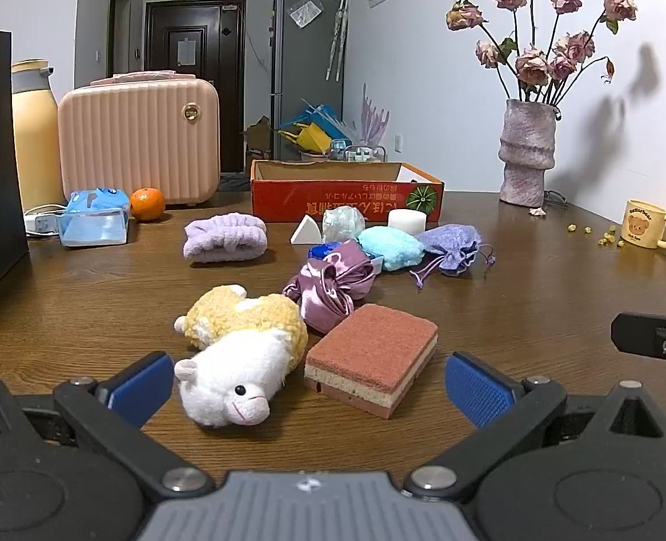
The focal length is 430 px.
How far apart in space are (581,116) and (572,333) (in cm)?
79.9

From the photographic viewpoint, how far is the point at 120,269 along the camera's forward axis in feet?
1.581

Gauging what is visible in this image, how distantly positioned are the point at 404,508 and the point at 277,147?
333.3 cm

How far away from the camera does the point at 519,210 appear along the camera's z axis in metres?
0.849

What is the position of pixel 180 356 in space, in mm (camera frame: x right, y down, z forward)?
(-125, 72, 332)

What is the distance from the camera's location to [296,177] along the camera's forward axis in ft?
2.887

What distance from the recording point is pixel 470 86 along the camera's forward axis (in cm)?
145.4

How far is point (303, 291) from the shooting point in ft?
1.232

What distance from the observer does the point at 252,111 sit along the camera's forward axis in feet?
15.358

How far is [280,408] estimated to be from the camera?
0.942ft

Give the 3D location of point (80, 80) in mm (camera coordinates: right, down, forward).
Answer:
(-1731, -1294, 2354)

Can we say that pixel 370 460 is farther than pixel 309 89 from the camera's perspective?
No

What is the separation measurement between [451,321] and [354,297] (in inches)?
3.98

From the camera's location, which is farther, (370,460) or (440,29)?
(440,29)

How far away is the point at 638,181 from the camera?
30.08 inches

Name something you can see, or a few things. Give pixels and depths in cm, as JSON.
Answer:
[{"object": "yellow flask", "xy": [36, 132], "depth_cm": 62.1}]

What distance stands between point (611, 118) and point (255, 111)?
444.6 centimetres

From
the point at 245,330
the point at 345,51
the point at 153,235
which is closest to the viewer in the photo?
the point at 245,330
